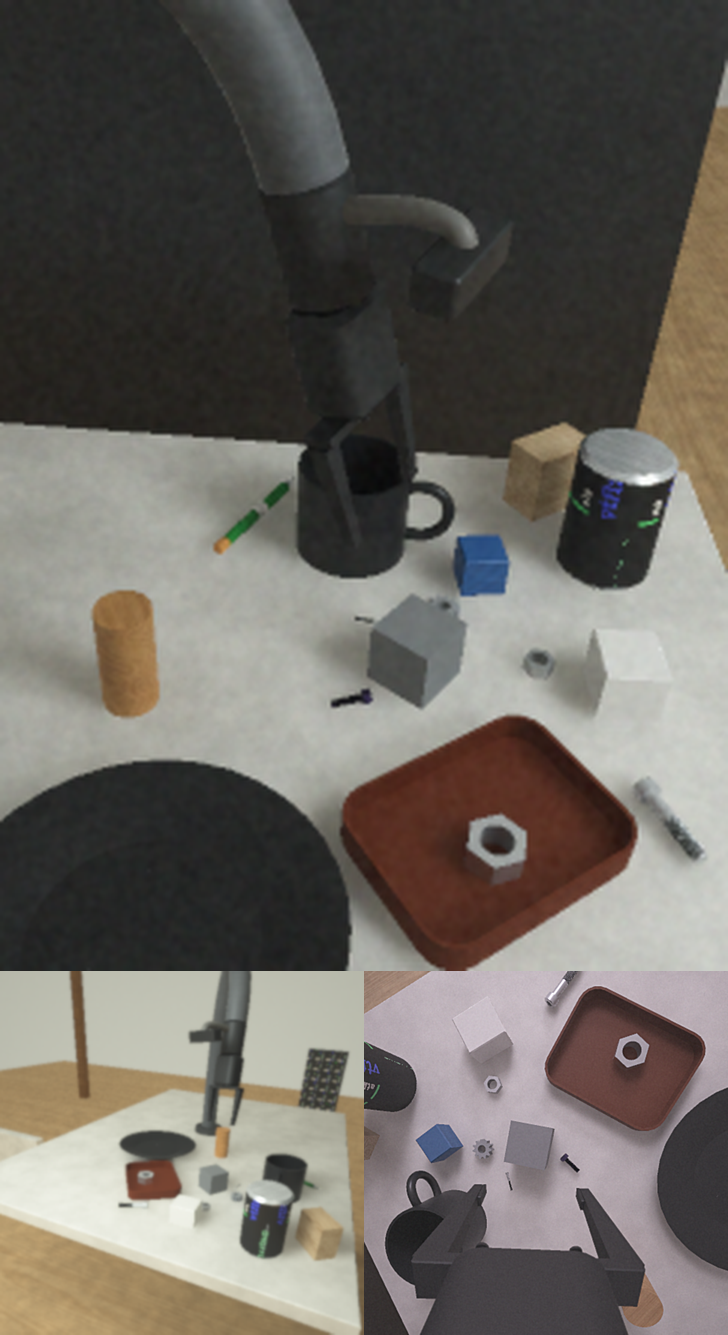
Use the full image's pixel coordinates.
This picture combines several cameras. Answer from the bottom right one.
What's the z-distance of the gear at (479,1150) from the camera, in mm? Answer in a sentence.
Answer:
Looking through the camera, the gear at (479,1150) is about 309 millimetres away.
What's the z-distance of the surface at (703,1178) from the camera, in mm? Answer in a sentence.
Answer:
Looking through the camera, the surface at (703,1178) is about 295 millimetres away.
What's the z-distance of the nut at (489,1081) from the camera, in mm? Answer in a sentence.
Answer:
Looking through the camera, the nut at (489,1081) is about 303 millimetres away.
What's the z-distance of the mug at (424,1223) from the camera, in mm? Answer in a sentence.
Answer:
Looking through the camera, the mug at (424,1223) is about 322 millimetres away.
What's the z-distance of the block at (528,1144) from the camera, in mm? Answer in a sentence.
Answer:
Looking through the camera, the block at (528,1144) is about 265 millimetres away.
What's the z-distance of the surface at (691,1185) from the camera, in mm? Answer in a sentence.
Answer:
Looking through the camera, the surface at (691,1185) is about 295 millimetres away.
